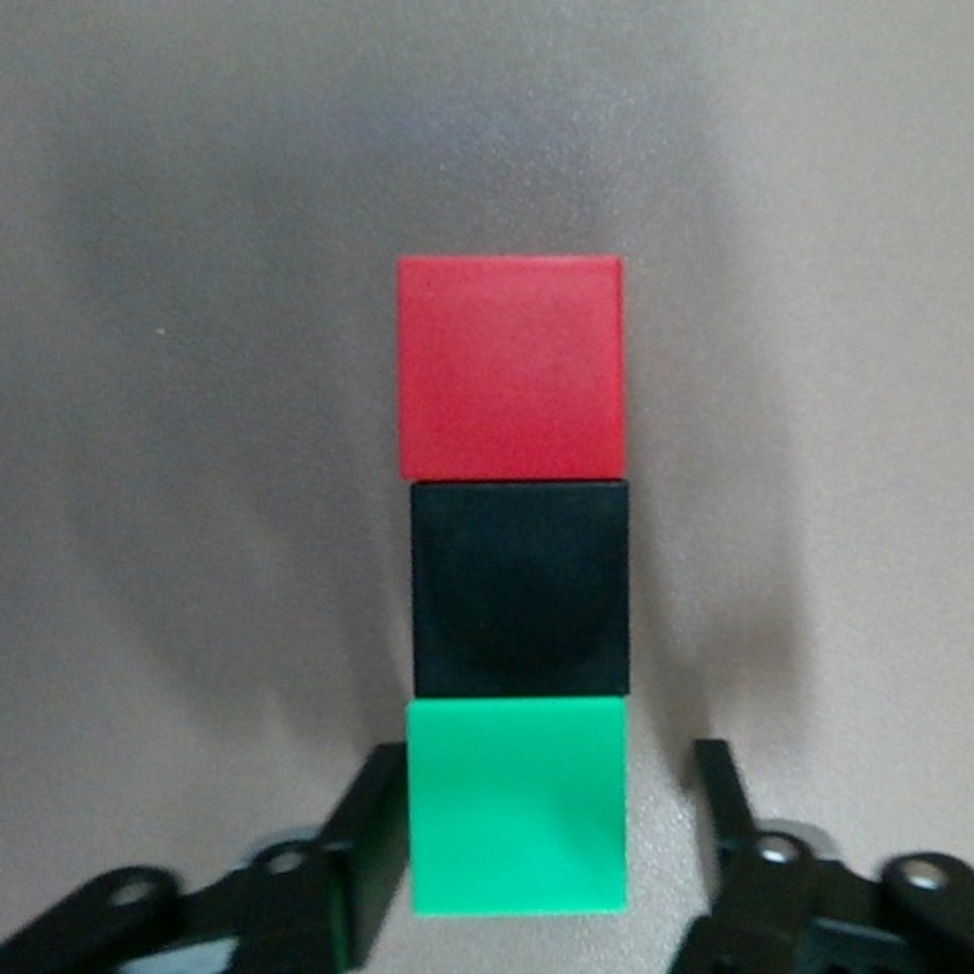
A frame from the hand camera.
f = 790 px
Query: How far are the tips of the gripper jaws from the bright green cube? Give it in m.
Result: Close to 0.046 m.
